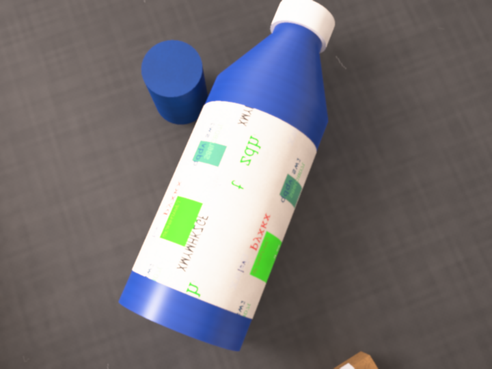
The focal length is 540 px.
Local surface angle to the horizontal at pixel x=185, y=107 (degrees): 90
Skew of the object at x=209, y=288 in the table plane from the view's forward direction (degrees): 22
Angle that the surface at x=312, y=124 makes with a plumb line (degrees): 39
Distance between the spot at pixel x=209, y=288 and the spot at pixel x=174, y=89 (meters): 0.096
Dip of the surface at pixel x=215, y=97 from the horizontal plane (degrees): 53
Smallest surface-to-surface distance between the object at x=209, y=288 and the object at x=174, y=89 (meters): 0.005
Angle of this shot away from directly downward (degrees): 12
